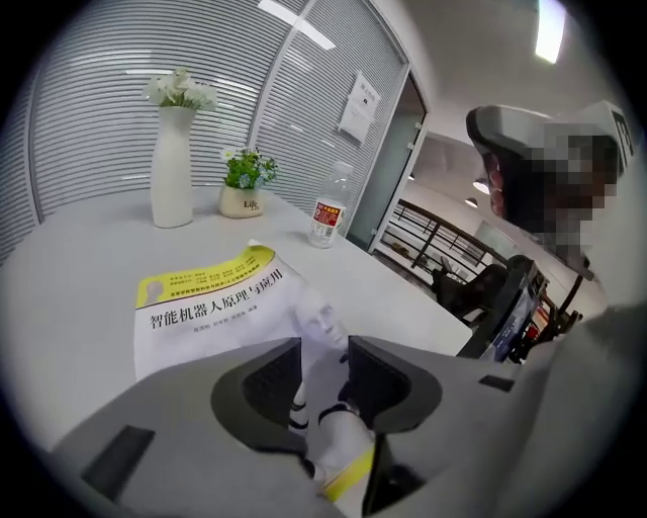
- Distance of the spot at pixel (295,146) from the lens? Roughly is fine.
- 79 cm
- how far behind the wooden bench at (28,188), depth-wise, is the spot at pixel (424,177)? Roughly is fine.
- This image doesn't seem to have a wooden bench in it.
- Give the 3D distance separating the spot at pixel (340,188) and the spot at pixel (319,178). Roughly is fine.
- 88 cm
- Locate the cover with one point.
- (208,304)
